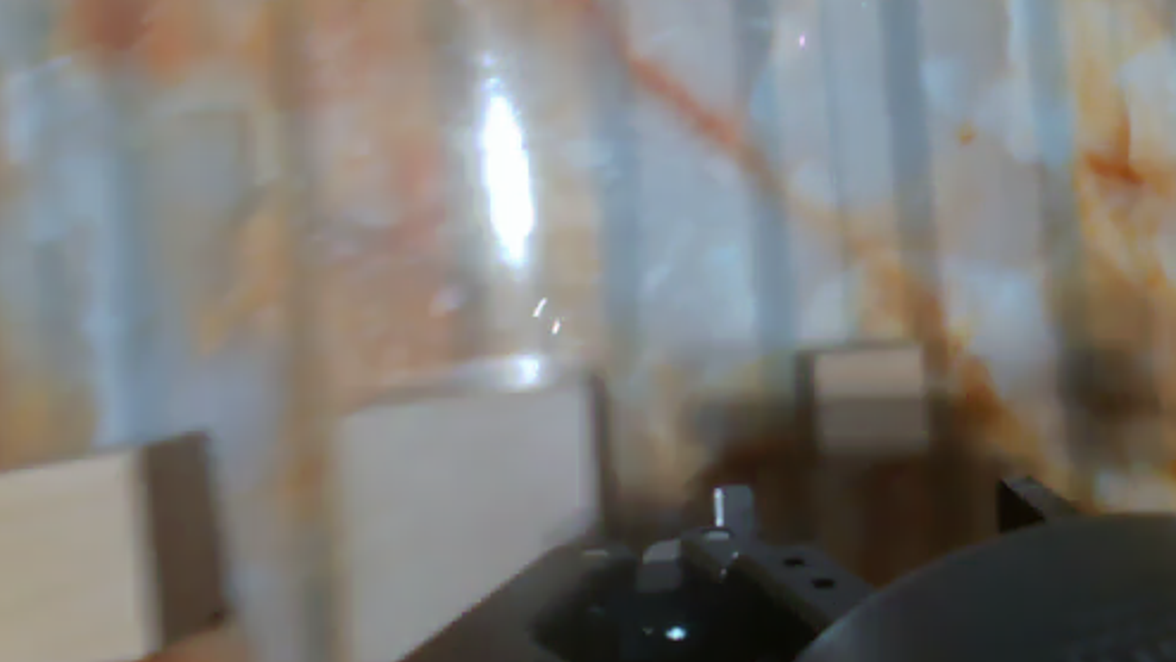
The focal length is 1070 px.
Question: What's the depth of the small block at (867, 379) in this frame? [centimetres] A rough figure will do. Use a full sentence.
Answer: In this image, the depth of the small block at (867, 379) is roughly 29 centimetres.

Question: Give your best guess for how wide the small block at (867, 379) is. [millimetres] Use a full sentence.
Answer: Side to side, the width of the small block at (867, 379) is about 31 millimetres.

